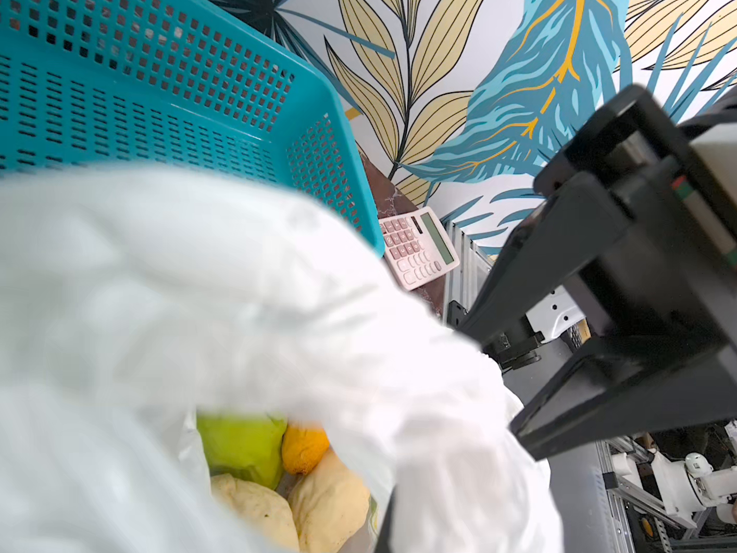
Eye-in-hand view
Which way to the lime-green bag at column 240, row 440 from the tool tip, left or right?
left

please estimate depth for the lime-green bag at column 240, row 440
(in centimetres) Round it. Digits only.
26

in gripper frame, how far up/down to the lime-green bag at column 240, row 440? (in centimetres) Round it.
down 12

